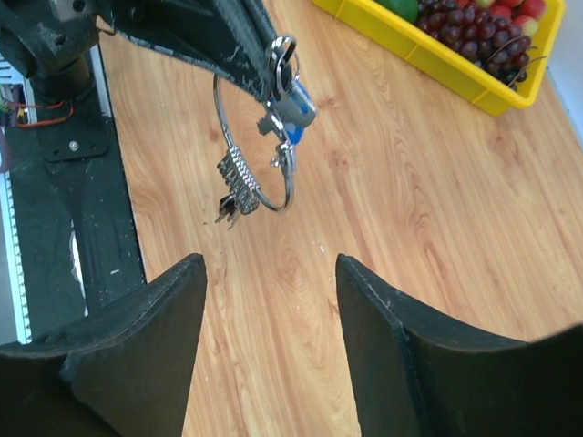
Depth reading at pixel (509, 279)?
Options: 553 mm | 1012 mm

553 mm

Depth reading at pixel (216, 122)?
Options: 769 mm | 503 mm

503 mm

Depth reading at pixel (420, 255)?
Options: 526 mm | 1084 mm | 124 mm | 256 mm

526 mm

